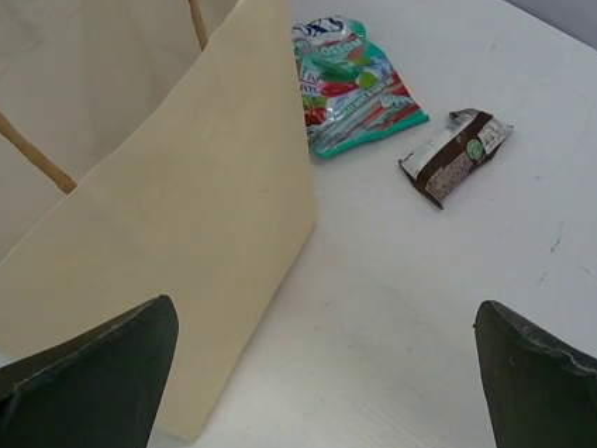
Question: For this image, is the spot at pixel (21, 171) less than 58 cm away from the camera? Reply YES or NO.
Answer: YES.

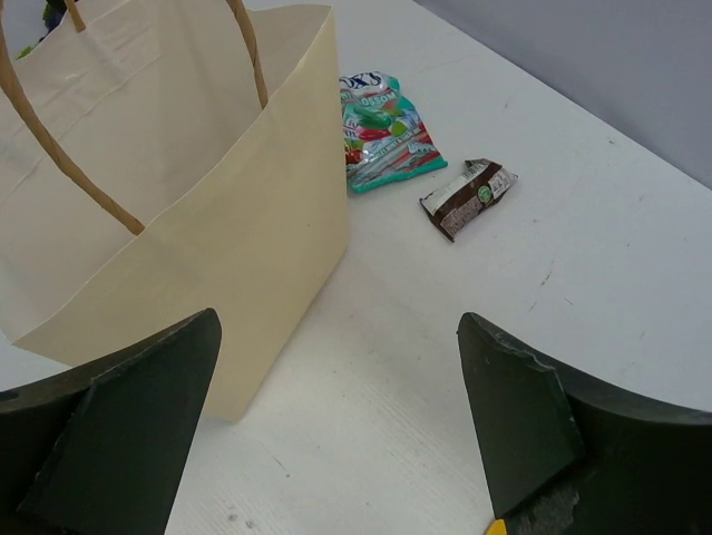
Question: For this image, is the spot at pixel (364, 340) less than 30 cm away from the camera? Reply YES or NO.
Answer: NO.

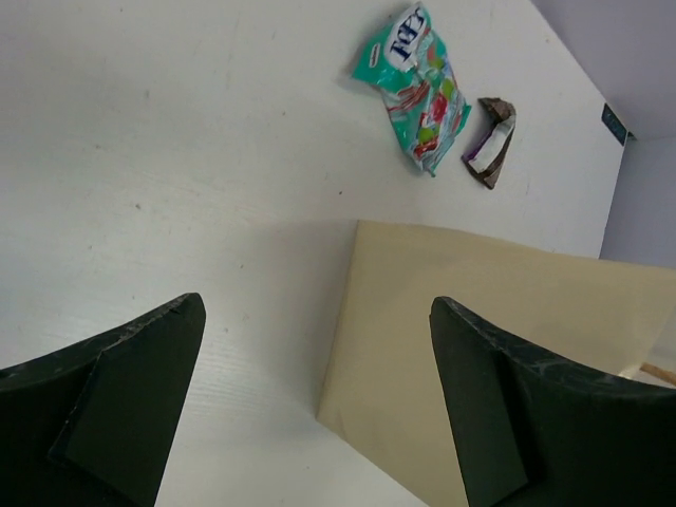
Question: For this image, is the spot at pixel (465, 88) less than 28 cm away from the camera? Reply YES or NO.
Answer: NO.

